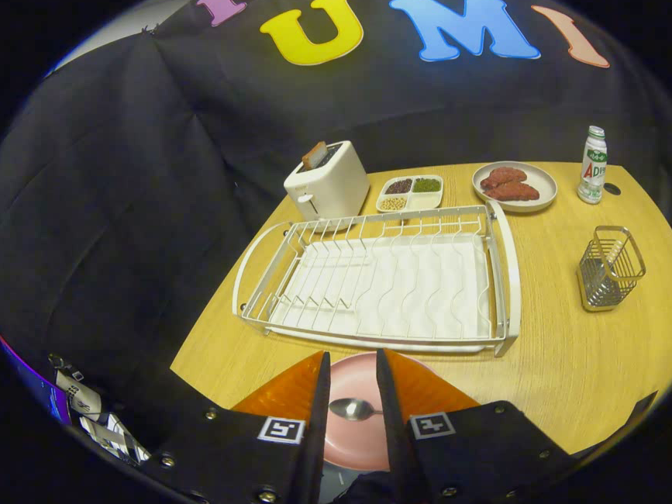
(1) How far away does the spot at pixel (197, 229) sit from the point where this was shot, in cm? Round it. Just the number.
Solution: 86
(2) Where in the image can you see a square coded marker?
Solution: (280, 429)
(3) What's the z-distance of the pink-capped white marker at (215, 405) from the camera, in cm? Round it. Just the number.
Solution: not found
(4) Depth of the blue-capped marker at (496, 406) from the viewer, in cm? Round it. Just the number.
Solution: not visible
